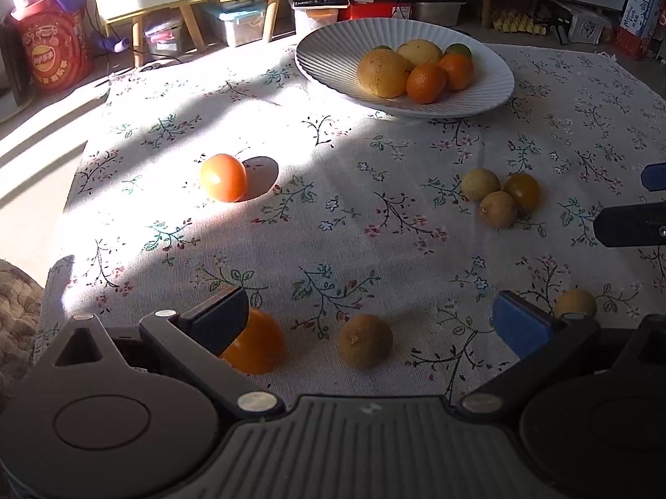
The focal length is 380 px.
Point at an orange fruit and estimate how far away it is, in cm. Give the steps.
Pixel: (426, 80)
Edges: (410, 73), (441, 93)
Size in the image = sqrt((441 - 410)^2 + (93 - 73)^2) = 37 px
True size: about 3.1 cm
Distance = focal length * true size / size in the image = 380 * 3.1 / 37 = 31.8 cm
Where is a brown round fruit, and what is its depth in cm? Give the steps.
Pixel: (366, 337)
Edges: (338, 354), (390, 328)
Size in the image = sqrt((390 - 338)^2 + (354 - 328)^2) = 58 px
True size: about 2.7 cm
Distance = focal length * true size / size in the image = 380 * 2.7 / 58 = 17.7 cm
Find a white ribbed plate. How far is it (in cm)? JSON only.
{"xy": [329, 55], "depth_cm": 35.3}
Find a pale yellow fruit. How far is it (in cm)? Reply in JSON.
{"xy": [383, 71], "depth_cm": 31.3}
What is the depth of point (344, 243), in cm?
22.6
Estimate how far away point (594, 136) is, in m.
0.35
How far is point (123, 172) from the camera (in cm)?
24.9
